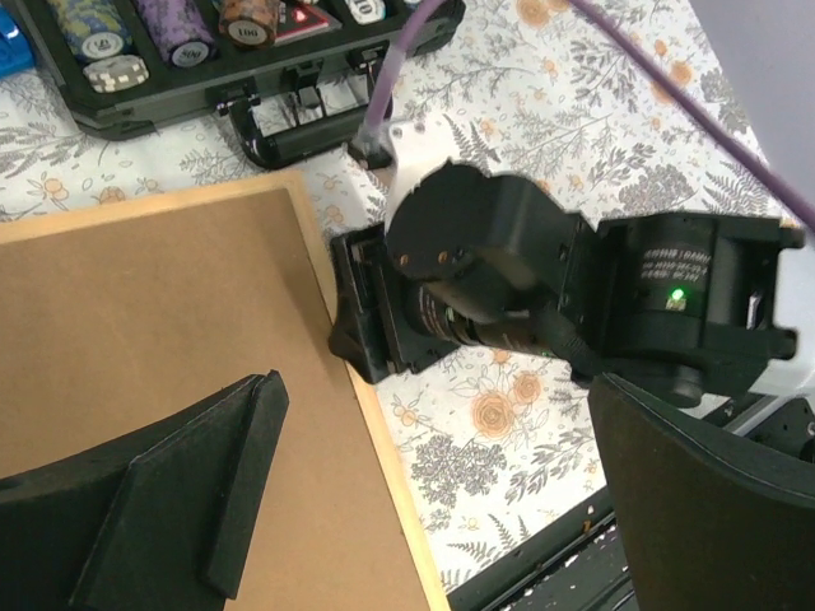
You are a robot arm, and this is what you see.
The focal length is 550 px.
What's the spacing between the jaw tips and the board at <88, 315>? In millimetres, please. Tell me briefly.
Answer: My estimate: 342 millimeters.
